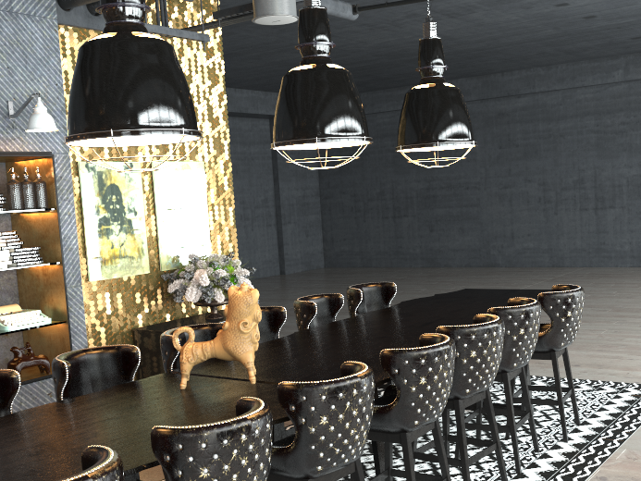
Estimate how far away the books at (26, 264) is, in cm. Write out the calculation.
Edges: (9, 265), (43, 261)
Real size ≈ 28.0 cm
Apparent size = √((43 − 9)² + (265 − 261)²) = 34 px
Focal length ≈ 820 px
Distance = focal length × real size ÷ apparent size = 820 × 28.0 ÷ 34 = 675.3 cm
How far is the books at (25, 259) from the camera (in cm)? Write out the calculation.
Edges: (11, 259), (42, 260)
Real size ≈ 25.3 cm
Apparent size = √((42 − 11)² + (260 − 259)²) = 31 px
Distance = focal length × real size ÷ apparent size = 820 × 25.3 ÷ 31 = 669.2 cm
